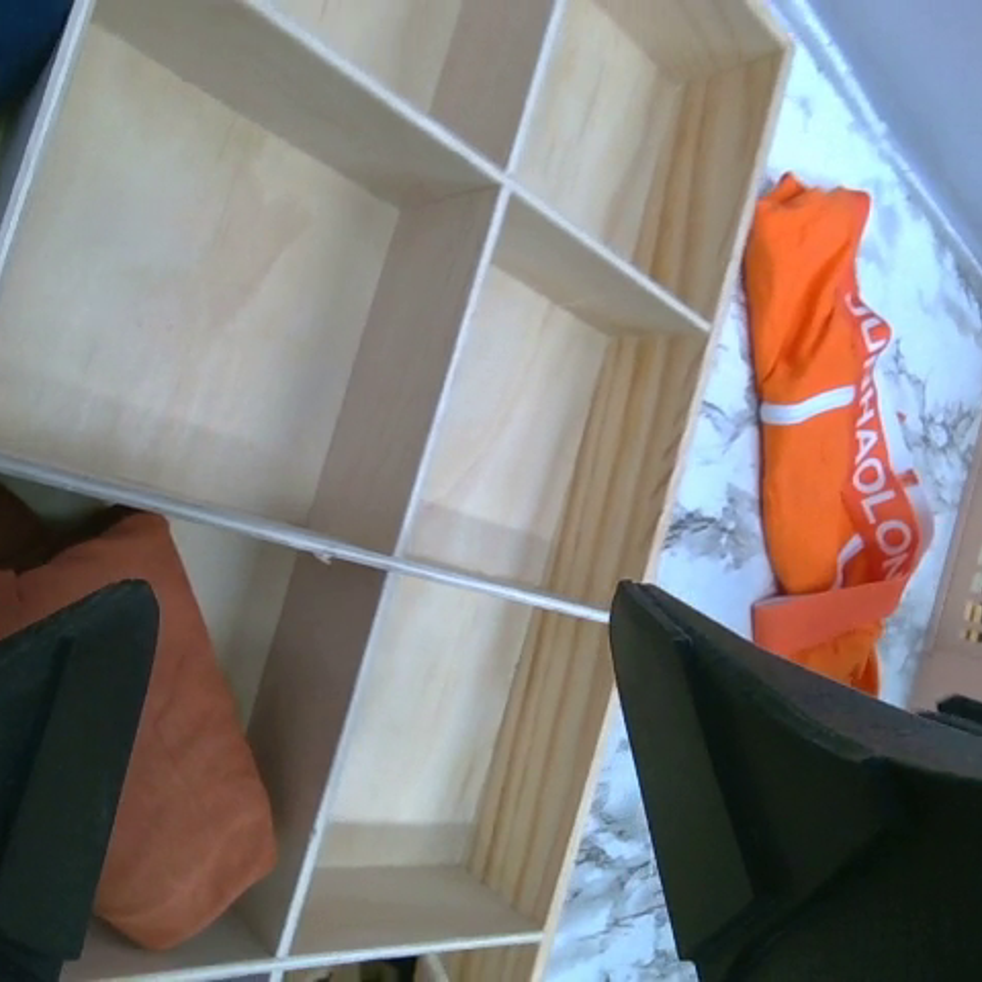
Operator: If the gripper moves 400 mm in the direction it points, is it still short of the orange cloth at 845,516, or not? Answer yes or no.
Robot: no
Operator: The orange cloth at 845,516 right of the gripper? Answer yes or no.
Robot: yes
